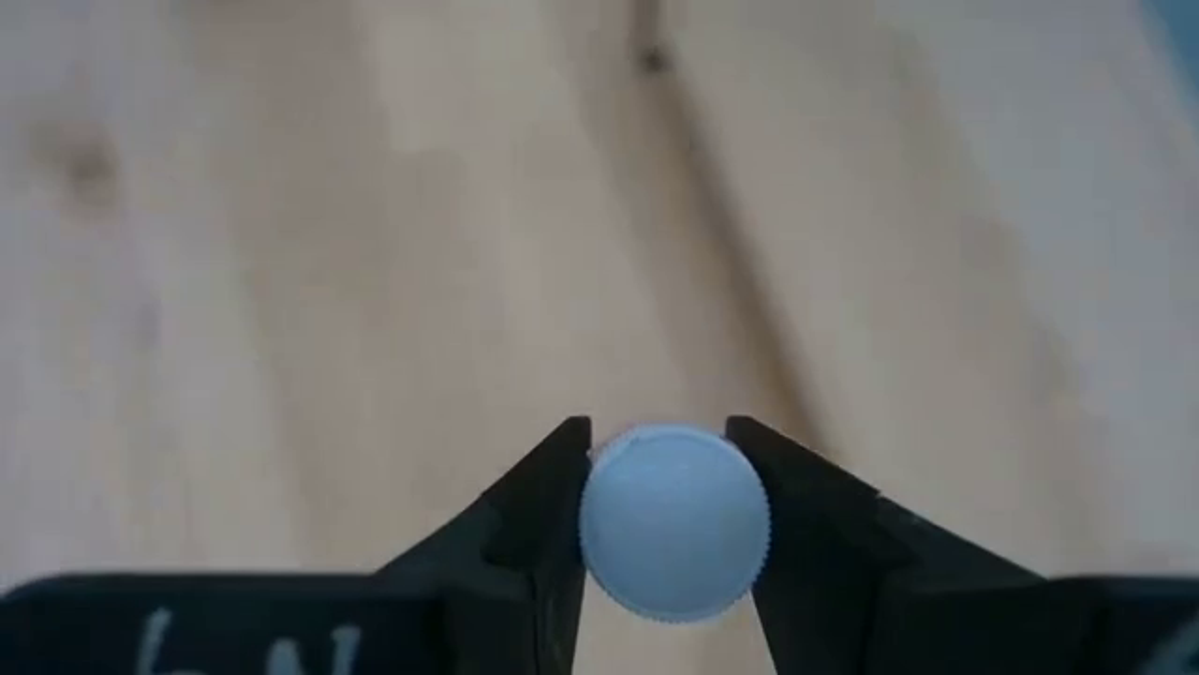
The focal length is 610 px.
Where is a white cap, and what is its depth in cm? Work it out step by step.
Pixel: (677, 509)
Opposite edges: (674, 424), (674, 621)
Span in the image = 621 - 424 = 197 px
Physical span: about 2.7 cm
Distance = focal length * physical span / span in the image = 610 * 2.7 / 197 = 8.4 cm
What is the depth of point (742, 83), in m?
0.261
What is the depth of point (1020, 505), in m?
0.232
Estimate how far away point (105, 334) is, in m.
0.304
